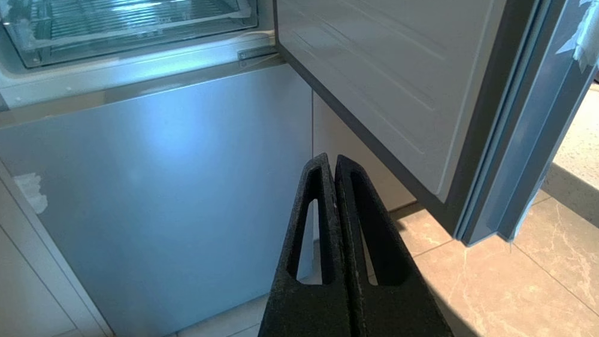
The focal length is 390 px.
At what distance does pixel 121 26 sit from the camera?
29.56 inches

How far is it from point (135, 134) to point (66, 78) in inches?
6.04

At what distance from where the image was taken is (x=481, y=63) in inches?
13.43

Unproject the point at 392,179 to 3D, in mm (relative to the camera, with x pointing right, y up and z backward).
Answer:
(314, -36, -1311)

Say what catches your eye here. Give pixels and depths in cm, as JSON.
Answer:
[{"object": "drawer", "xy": [119, 18], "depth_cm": 74.5}]

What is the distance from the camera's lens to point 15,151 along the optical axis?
69.3cm

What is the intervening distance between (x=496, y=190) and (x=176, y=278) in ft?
2.869

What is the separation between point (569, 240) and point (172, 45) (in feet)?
4.778

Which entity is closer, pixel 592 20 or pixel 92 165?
pixel 592 20

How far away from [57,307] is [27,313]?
2.59 inches

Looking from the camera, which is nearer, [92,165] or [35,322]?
[92,165]

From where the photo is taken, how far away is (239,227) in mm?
1030

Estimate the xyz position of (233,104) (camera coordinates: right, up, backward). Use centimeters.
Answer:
(-13.6, 13.5, -82.2)

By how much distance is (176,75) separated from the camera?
2.598ft

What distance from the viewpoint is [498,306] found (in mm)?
1208

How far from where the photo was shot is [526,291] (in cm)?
124.6

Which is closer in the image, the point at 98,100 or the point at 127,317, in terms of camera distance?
the point at 98,100

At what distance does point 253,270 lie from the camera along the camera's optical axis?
1.153 m
